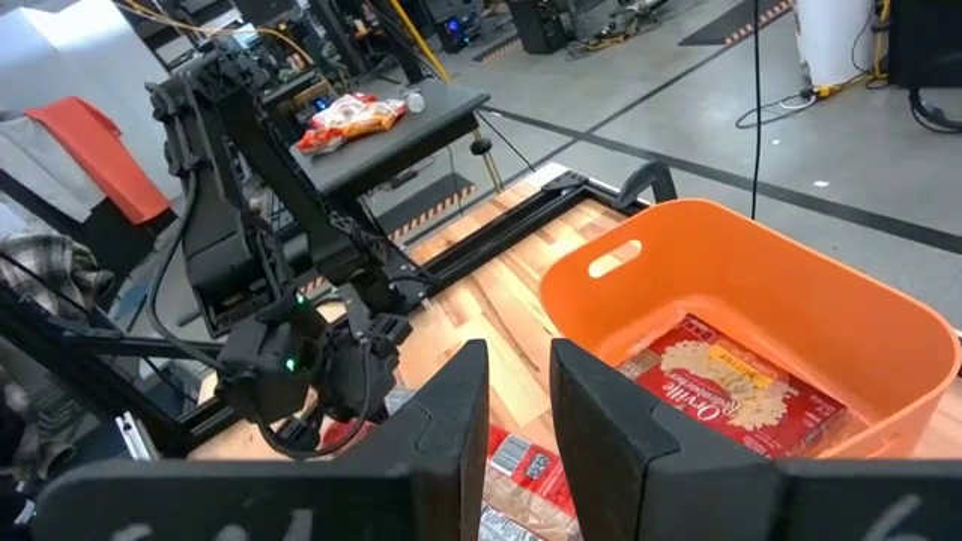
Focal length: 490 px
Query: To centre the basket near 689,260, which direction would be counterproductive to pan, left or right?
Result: left
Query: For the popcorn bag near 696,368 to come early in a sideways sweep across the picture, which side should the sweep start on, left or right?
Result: right
